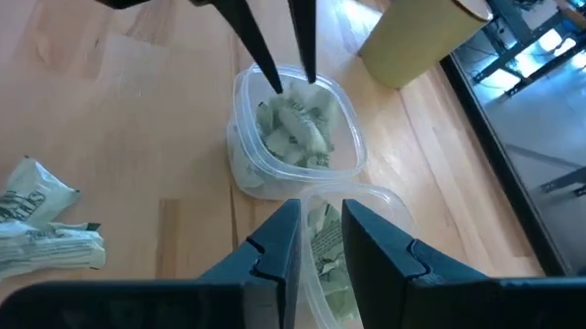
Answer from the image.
In camera coordinates, the surface at x=362, y=294 has a depth of 8.7 centimetres.
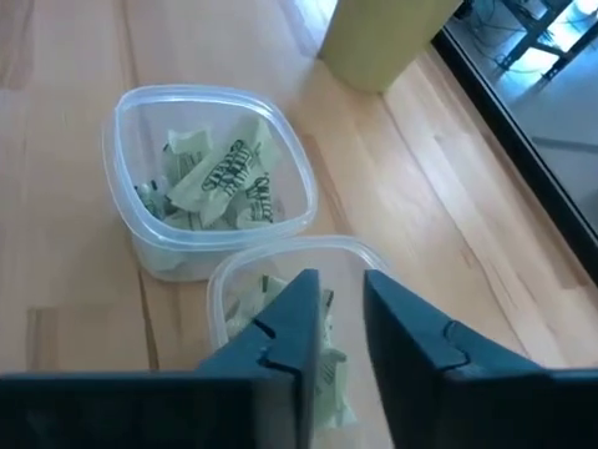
In camera coordinates, the surface at x=168, y=248 has a depth of 14.9 centimetres.
